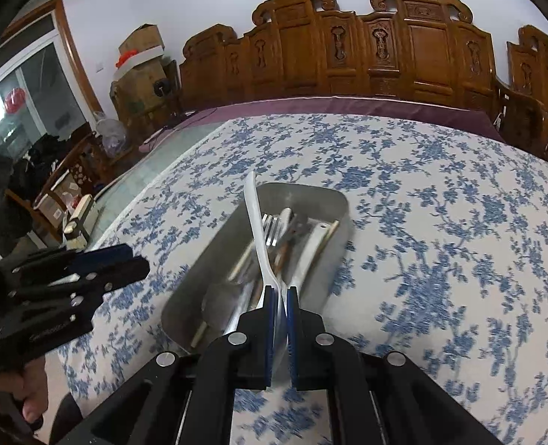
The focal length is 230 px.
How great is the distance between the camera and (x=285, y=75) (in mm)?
1138

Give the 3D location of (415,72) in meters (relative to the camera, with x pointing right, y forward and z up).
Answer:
(0.658, 0.763, 0.733)

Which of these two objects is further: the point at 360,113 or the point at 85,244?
the point at 360,113

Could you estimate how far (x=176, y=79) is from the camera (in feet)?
5.108

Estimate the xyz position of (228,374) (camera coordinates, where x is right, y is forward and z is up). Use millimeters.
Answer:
(-13, 54, -43)

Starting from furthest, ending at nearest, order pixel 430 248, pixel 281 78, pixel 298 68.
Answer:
pixel 281 78
pixel 298 68
pixel 430 248

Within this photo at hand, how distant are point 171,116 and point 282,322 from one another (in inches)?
74.99

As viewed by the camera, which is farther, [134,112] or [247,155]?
[134,112]

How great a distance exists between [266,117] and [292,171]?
347 mm

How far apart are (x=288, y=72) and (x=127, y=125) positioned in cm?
127.6

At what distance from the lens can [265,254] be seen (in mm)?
147

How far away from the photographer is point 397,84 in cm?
84.8

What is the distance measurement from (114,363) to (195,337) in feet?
0.464

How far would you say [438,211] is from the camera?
24.7 cm

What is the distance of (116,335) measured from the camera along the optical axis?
0.237 metres

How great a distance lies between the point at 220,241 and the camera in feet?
0.807

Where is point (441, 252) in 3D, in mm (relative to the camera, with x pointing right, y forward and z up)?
(188, 208, -31)

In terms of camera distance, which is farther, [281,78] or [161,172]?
[281,78]

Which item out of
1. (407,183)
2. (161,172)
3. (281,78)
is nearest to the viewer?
(407,183)

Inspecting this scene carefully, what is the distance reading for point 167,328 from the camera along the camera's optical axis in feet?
0.584

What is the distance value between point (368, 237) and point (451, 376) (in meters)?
0.180

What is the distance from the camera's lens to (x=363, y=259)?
0.234 meters

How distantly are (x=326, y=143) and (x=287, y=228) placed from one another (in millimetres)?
251
